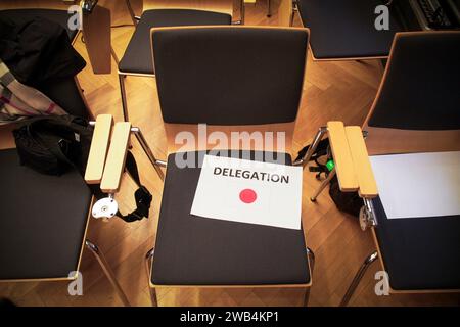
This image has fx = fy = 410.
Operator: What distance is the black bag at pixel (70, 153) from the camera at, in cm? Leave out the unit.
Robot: 120.0
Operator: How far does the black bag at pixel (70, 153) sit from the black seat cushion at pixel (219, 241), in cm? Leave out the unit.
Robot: 51.3
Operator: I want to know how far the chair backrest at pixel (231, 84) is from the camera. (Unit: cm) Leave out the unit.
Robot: 114.4
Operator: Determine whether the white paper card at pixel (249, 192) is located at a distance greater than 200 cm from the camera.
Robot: no
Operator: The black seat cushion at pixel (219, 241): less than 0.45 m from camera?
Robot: no
